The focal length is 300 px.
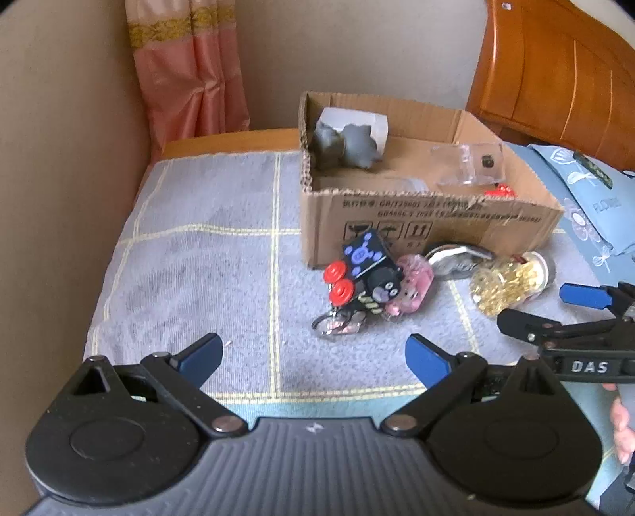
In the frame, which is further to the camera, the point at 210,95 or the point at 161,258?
the point at 210,95

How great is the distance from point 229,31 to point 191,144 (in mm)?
384

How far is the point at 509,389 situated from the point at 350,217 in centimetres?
15.6

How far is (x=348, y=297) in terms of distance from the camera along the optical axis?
0.189 meters

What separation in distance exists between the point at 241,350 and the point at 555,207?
0.298m

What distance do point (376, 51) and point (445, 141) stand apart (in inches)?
21.50

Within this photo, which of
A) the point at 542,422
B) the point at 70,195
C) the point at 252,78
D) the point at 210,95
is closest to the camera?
the point at 542,422

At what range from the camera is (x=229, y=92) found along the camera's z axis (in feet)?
2.014

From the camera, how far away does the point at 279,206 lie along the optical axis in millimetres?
291

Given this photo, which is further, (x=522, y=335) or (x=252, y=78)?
(x=252, y=78)

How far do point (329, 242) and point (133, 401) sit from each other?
177mm

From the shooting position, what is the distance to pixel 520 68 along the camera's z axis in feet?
1.778

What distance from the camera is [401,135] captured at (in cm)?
39.9

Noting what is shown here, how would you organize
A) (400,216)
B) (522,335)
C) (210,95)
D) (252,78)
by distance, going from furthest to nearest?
(252,78) > (210,95) > (400,216) > (522,335)

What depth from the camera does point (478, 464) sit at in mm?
42

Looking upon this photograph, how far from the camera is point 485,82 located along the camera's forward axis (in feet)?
1.995

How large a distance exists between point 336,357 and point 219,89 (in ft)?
1.965

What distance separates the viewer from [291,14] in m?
0.614

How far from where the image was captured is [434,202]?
19.5 cm

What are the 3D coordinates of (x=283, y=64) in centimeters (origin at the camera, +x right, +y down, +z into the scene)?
(-9.6, -61.0, 74.2)

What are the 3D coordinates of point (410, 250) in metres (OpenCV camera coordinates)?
(0.078, -0.013, 0.233)

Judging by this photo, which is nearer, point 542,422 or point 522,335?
point 542,422

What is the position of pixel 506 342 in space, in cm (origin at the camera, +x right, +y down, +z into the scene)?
(16.1, 6.4, 20.5)
